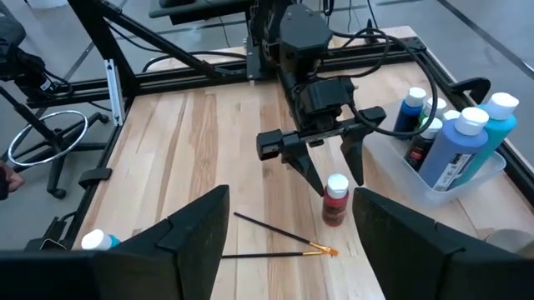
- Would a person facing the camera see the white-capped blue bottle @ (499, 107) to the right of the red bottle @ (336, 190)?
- no
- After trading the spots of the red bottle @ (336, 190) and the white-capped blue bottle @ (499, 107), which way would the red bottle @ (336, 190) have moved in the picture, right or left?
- right
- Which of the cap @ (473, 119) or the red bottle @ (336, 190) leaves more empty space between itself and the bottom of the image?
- the cap
